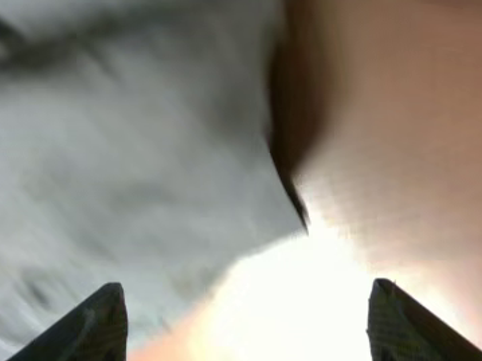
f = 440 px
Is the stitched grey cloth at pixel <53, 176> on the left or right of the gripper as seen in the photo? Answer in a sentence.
Relative to the end effector, the stitched grey cloth at pixel <53, 176> falls on the left.

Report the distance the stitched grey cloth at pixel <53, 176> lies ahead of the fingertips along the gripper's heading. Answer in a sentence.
Ignoring sideways offset, the stitched grey cloth at pixel <53, 176> is ahead of the fingertips along the gripper's pointing direction by 144 millimeters.

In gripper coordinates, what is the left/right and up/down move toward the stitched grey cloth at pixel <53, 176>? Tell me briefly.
The gripper should go 108 millimeters left and 40 millimeters down.

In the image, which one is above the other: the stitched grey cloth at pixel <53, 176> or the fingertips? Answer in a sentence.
The stitched grey cloth at pixel <53, 176> appears above the fingertips in the image.

